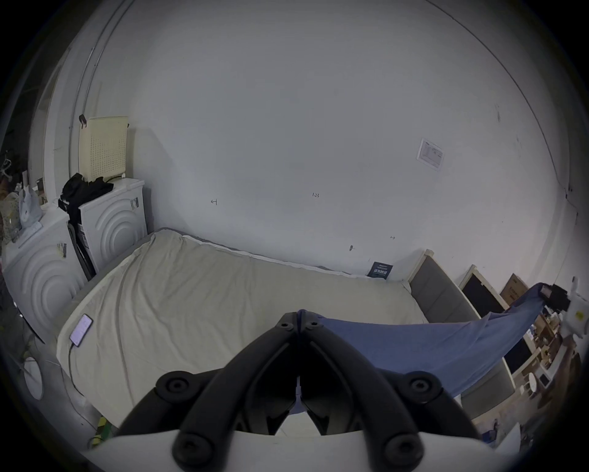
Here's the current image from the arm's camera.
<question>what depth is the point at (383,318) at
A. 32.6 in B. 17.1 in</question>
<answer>A.</answer>
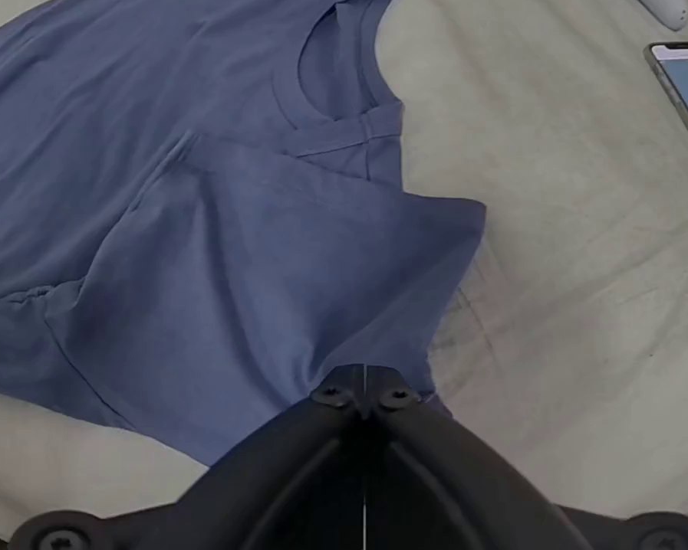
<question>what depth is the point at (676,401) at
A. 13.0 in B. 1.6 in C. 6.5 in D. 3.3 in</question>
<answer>C.</answer>
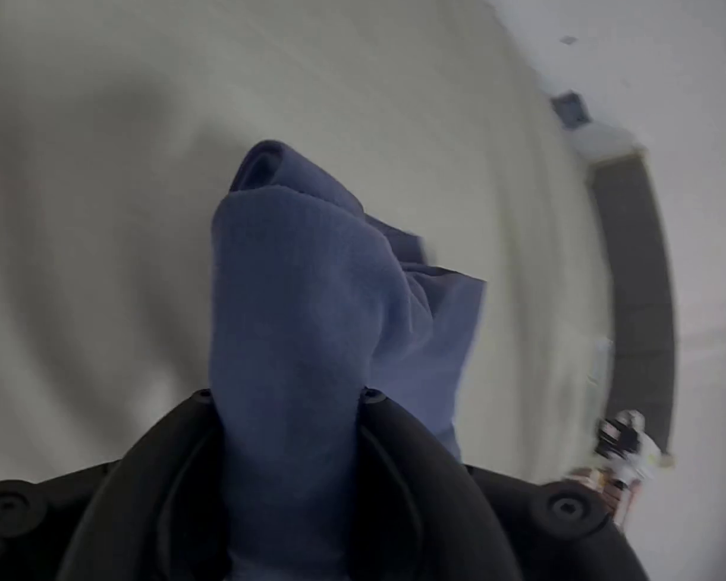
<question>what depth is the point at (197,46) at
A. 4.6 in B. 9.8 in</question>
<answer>A.</answer>
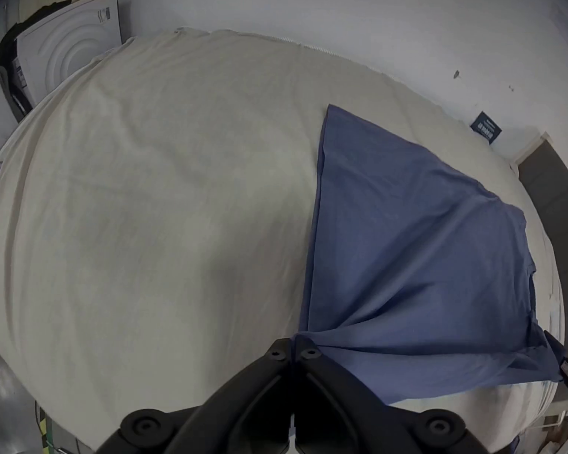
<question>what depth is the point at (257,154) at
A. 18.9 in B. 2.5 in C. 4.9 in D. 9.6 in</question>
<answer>D.</answer>
